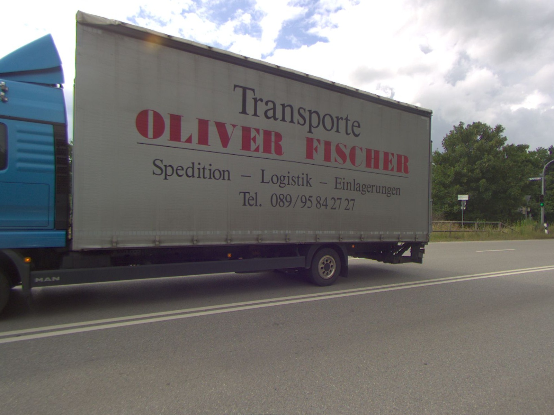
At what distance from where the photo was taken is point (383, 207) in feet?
24.9

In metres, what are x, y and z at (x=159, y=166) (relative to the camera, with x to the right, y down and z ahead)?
(-1.89, -0.63, 5.43)

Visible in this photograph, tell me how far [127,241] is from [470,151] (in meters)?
33.6

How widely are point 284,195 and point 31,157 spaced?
3835mm

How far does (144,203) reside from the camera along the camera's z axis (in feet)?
16.6

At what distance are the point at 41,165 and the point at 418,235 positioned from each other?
25.1ft

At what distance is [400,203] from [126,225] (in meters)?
5.87

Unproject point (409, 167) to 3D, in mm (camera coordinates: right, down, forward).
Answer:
(3130, -912, 8133)

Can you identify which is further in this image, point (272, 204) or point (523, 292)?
point (523, 292)

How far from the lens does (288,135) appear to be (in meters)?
6.22

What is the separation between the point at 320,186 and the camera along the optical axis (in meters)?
6.65

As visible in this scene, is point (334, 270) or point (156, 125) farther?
point (334, 270)

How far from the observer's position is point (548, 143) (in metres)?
69.1

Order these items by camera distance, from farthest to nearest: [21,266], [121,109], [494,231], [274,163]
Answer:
1. [494,231]
2. [274,163]
3. [121,109]
4. [21,266]

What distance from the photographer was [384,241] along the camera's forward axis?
7541 millimetres

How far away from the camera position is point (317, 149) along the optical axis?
660 centimetres

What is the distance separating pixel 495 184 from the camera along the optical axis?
30667 mm

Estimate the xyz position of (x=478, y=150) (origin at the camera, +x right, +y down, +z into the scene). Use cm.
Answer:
(1938, -528, 3332)

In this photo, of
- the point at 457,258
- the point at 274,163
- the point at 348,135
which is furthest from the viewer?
the point at 457,258

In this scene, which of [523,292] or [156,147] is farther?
[523,292]

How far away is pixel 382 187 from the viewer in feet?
24.9

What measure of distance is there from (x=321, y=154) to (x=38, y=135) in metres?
4.61

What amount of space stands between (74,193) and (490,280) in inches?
334
